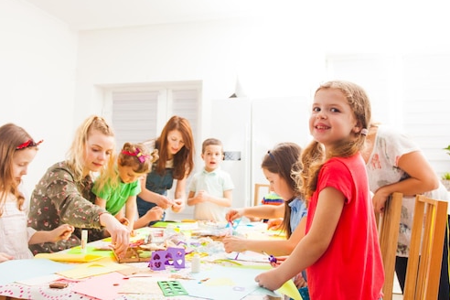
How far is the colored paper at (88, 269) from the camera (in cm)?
139.0
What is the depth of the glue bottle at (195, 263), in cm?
140.5
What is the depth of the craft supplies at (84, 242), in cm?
165.4
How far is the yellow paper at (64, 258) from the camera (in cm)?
153.1
